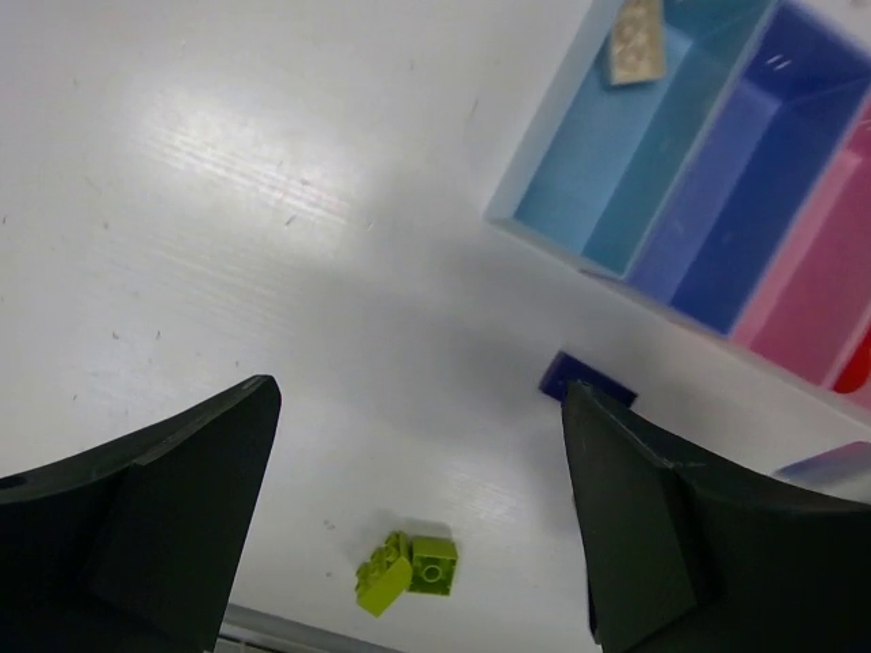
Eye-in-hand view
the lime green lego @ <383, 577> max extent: 0.049 metres
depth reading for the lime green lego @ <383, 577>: 0.358 metres
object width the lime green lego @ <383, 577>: 0.032 metres
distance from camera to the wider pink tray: 0.350 metres
